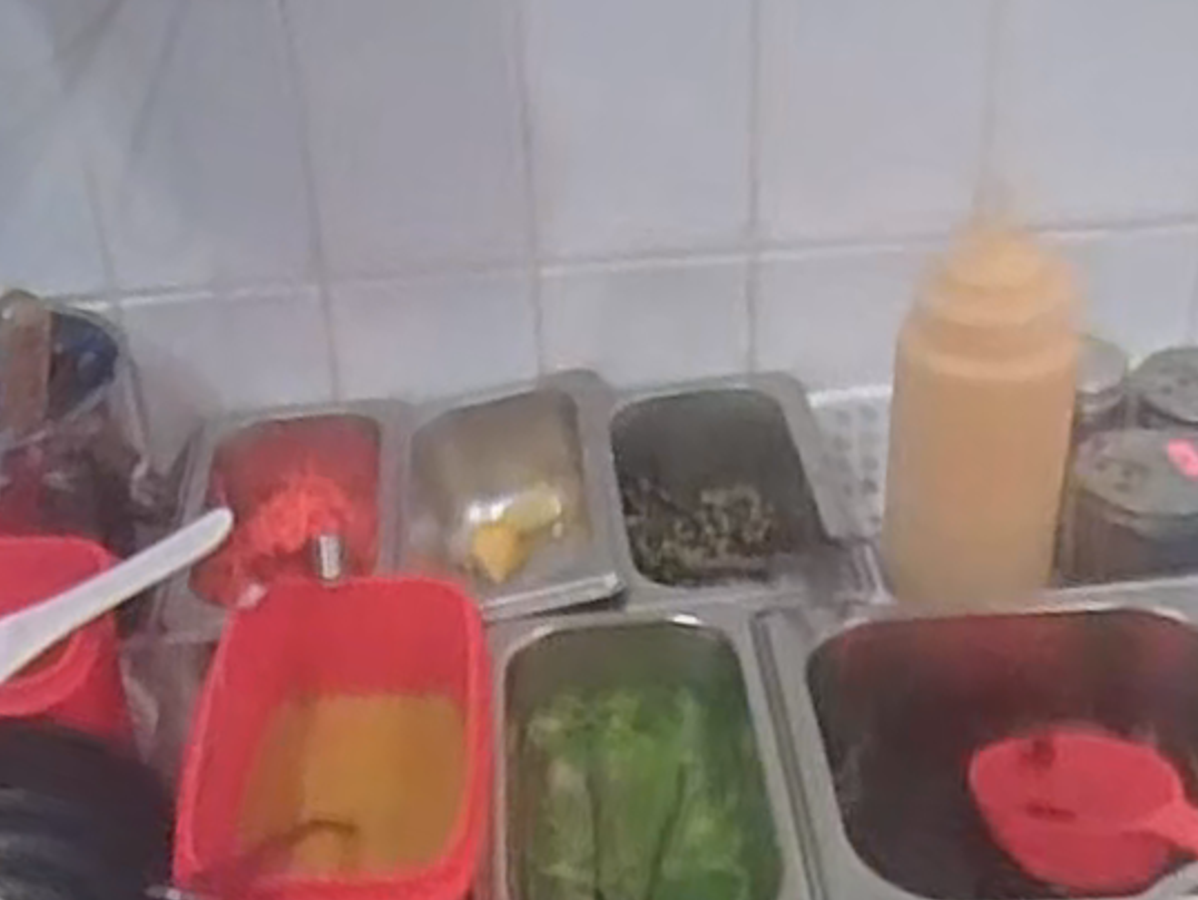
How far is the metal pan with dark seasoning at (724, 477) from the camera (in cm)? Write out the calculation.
Endpoints: (626, 546), (864, 546)
Physical size ≈ 10.7 cm
Apparent size = 864 - 626 = 238 px
Focal length ≈ 1640 px
Distance from the camera = focal length × physical size / apparent size = 1640 × 10.7 / 238 = 73.7 cm
